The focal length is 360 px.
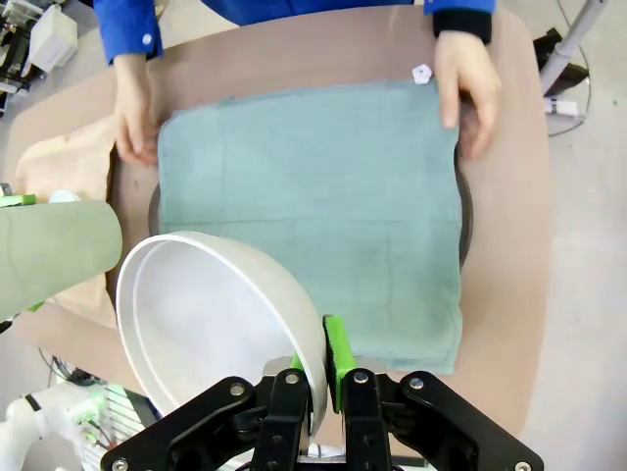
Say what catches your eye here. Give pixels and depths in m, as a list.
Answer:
- white bowl [211,329]: 0.201 m

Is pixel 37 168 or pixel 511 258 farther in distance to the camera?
pixel 37 168

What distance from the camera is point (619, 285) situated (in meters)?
1.013

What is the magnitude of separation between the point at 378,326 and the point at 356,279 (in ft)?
0.202

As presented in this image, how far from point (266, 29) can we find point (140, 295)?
432 millimetres

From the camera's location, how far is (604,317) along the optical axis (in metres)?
1.033

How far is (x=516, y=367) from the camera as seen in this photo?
1.194ft

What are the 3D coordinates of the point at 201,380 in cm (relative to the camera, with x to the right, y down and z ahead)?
(-7.3, 8.5, 20.2)

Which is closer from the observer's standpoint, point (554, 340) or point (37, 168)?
point (37, 168)

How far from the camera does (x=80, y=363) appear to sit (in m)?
0.580

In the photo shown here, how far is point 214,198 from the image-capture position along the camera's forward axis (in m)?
0.467

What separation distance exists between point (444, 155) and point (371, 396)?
328 mm

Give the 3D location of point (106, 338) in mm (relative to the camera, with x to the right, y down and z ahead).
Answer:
(-384, 173, 550)

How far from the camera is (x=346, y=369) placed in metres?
0.125

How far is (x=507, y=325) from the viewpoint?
36.8cm

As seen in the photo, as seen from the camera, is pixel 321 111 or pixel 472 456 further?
pixel 321 111

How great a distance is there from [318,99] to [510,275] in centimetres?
30.7

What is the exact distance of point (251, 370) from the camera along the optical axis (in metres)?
0.198
